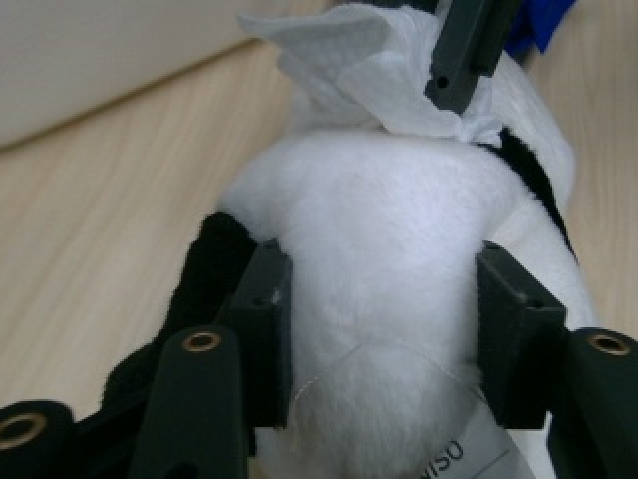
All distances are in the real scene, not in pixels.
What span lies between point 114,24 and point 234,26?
0.079 m

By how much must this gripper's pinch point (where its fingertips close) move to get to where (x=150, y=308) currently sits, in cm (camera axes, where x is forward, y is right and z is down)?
(12.1, -10.4, 2.9)

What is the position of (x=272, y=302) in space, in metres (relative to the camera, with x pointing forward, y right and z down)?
(0.075, -0.008, 0.011)

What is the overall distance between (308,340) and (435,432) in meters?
0.029

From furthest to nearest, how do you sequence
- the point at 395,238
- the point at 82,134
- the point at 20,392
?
the point at 82,134 > the point at 20,392 > the point at 395,238

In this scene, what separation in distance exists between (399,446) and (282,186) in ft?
0.207

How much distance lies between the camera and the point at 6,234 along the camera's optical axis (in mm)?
252

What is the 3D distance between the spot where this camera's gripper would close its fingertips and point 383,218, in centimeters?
2.4

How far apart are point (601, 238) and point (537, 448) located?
8.53 inches

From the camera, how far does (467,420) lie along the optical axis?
78 millimetres

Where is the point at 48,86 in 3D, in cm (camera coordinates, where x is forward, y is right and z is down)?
(25.4, -15.5, -8.7)

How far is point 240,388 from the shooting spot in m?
0.059

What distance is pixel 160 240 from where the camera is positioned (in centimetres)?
25.1

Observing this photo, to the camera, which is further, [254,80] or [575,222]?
[254,80]

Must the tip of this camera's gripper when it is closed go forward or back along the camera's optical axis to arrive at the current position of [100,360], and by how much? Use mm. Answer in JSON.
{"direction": "forward", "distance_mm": 110}

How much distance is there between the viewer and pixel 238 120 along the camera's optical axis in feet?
0.950

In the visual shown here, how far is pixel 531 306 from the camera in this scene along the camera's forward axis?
0.071 m

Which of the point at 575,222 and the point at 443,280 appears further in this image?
the point at 575,222

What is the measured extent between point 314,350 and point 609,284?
22.9 centimetres

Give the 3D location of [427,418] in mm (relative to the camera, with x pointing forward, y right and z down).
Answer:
(76, 19, 32)

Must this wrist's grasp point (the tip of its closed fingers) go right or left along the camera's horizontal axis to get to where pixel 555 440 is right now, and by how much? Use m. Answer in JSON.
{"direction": "right", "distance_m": 0.025}

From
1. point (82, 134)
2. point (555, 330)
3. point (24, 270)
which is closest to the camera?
point (555, 330)

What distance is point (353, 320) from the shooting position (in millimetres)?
85

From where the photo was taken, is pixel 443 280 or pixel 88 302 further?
pixel 88 302

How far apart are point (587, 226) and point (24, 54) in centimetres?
33.1

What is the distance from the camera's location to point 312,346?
86mm

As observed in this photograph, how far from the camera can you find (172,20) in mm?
265
